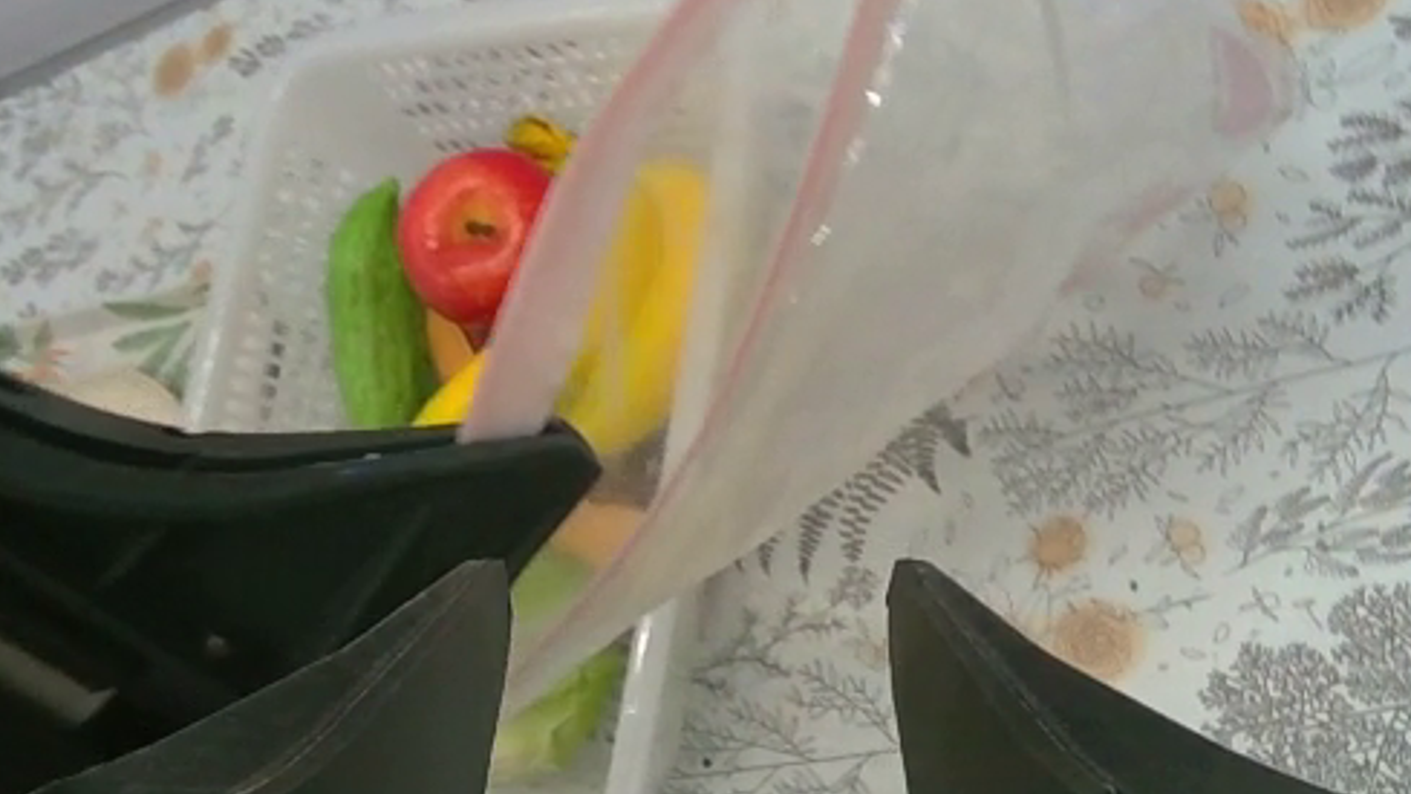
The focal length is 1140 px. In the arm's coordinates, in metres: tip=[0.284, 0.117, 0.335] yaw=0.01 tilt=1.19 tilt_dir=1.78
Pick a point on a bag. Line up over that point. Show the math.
Bag: at (924, 96)
Where the gripper would land: (1093, 696)
Gap right in the picture ≈ 0.027 m (measured in the arm's xy plane; from this camera angle, the point appears left of the landing spot)
Gap up in the picture ≈ 0.083 m
Picture right, in the arm's axes = (cos(yaw), sin(yaw)) = (cos(0.01), sin(0.01)) = (1.000, 0.010)
Picture up, in the arm's axes = (-sin(yaw), cos(yaw)) = (-0.010, 1.000)
Move = gap right × picture right + gap up × picture up = 0.027 × (1.000, 0.010) + 0.083 × (-0.010, 1.000) = (0.026, 0.083) m
New position = tip + move = (0.284, 0.117) + (0.026, 0.083) = (0.310, 0.200) m
Length of the move = √(0.026² + 0.083²) = 0.087 m
Already lined up (within 0.02 m)? 0.087 ≥ 0.02, so no
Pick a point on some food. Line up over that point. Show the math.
Food: at (468, 215)
Where the gripper would land: (1093, 696)
Gap right in the picture ≈ -0.216 m
Gap up in the picture ≈ 0.197 m
Picture right, in the arm's axes = (cos(yaw), sin(yaw)) = (cos(0.01), sin(0.01)) = (1.000, 0.010)
Picture up, in the arm's axes = (-sin(yaw), cos(yaw)) = (-0.010, 1.000)
Move = gap right × picture right + gap up × picture up = -0.216 × (1.000, 0.010) + 0.197 × (-0.010, 1.000) = (-0.218, 0.195) m
New position = tip + move = (0.284, 0.117) + (-0.218, 0.195) = (0.066, 0.312) m
Length of the move = √((-0.218)² + 0.195²) = 0.292 m
Already lined up (within 0.02 m)? 0.292 ≥ 0.02, so no
